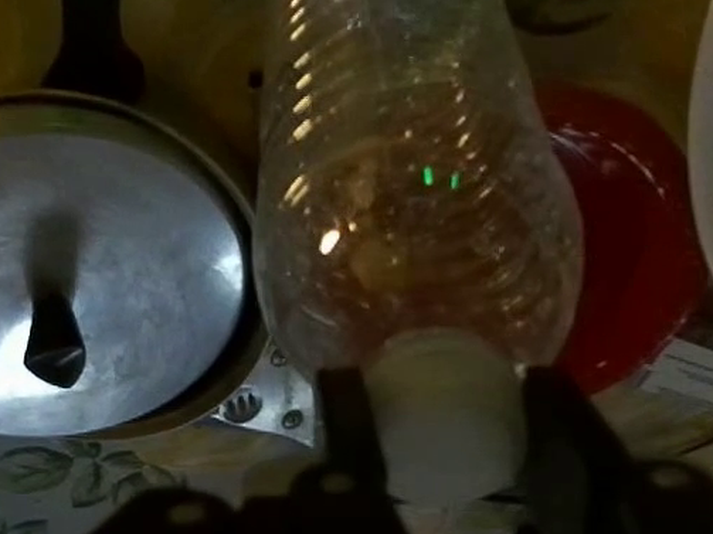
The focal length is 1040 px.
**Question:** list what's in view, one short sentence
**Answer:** A clear plastic bottle with a pale cap, a lidded metal pot, a red dish and a white object at the right edge, all on a patterned surface.

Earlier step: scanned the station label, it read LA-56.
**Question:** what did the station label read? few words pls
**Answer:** It read LA-56

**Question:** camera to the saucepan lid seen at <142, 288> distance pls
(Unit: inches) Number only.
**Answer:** 15.1

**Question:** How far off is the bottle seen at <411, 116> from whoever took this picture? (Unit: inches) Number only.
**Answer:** 7.8

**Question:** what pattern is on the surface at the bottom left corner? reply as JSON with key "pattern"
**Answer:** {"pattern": "leaves"}

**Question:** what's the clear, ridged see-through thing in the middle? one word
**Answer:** Bottle

